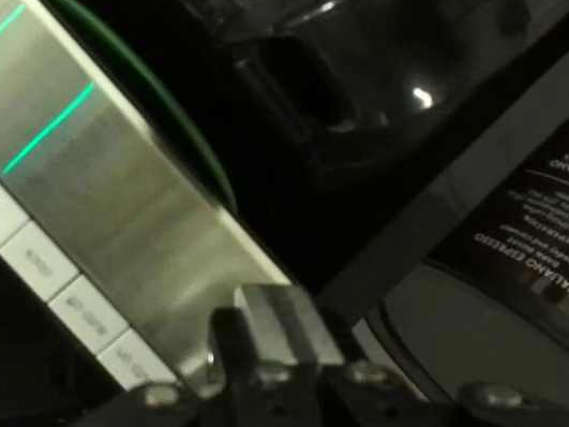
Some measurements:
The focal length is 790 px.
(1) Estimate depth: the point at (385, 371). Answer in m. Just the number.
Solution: 0.135
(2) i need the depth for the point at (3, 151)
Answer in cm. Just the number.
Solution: 16.6
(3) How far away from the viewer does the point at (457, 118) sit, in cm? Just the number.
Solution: 27.2
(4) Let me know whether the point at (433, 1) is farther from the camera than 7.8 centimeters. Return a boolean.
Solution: true
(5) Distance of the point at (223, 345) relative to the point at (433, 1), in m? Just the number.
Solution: 0.077
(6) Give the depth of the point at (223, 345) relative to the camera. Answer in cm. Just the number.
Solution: 15.8
